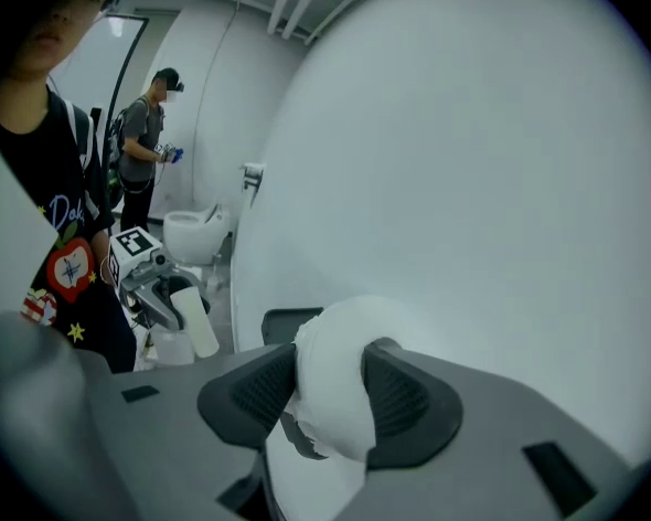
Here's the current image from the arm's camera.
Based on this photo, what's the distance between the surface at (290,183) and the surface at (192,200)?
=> 1657 millimetres
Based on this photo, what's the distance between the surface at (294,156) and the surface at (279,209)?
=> 192 millimetres
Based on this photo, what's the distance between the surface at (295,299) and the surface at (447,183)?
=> 327 millimetres
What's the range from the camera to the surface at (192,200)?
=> 1440 millimetres
